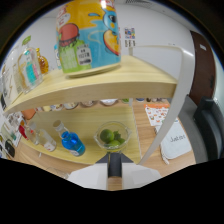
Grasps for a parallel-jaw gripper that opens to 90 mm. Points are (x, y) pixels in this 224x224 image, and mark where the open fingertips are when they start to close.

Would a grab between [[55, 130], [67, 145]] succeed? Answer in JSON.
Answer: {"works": true}

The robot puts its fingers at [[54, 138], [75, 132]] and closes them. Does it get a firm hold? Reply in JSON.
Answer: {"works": true}

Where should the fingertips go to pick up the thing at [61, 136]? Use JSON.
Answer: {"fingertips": [[58, 146], [74, 124]]}

